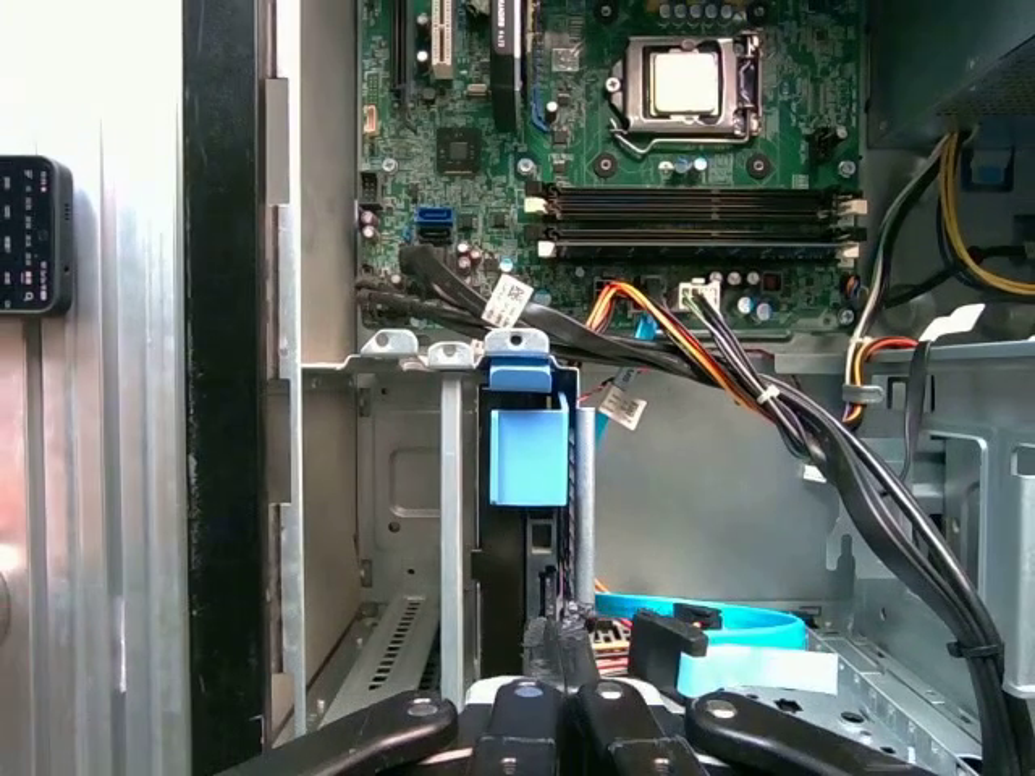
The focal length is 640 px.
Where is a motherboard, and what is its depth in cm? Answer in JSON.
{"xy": [570, 146], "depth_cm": 30.9}
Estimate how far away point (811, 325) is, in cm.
31.3
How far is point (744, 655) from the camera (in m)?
0.14
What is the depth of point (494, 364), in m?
0.17
